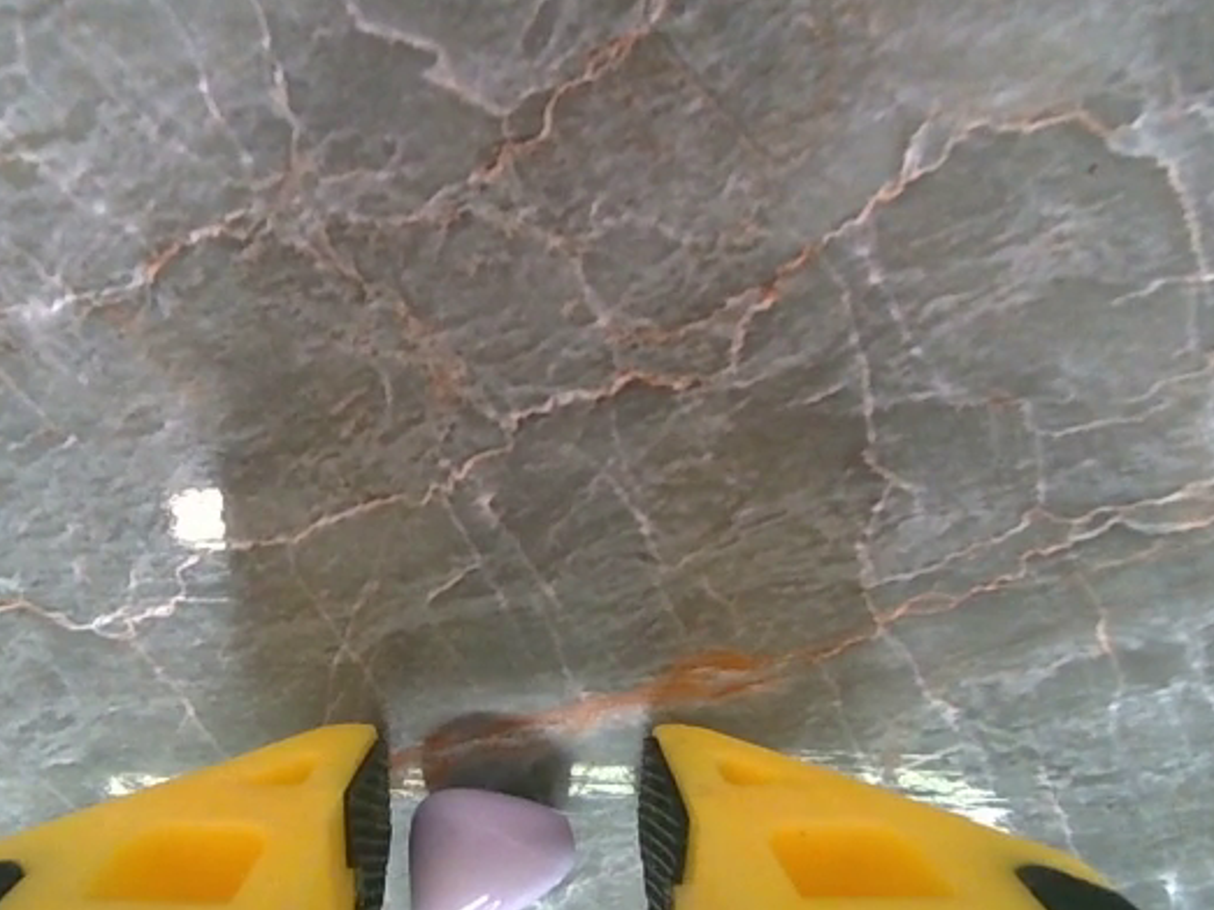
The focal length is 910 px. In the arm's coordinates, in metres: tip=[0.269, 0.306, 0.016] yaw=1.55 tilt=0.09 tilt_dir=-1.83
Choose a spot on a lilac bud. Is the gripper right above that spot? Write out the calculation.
Lilac bud: at (483, 862)
Spot straight below the gripper: (516, 765)
Offset right in the picture ≈ -0.002 m
Offset up in the picture ≈ 0.000 m
Picture right, in the arm's axes = (cos(yaw), sin(yaw)) = (cos(1.55), sin(1.55)) = (0.021, 1.000)
Picture up, in the arm's axes = (-sin(yaw), cos(yaw)) = (-1.000, 0.021)
Move = offset right * picture right + offset up * picture up = -0.002 * (0.021, 1.000) + 0.000 * (-1.000, 0.021) = (0.000, -0.002) m
Target = tip + move = (0.269, 0.306) + (0.000, -0.002) = (0.269, 0.304) m
Length of the move = sqrt(0.000^2 + (-0.002)^2) = 0.002 m
Lined up (within 0.02 m)? 0.002 < 0.02, so yes
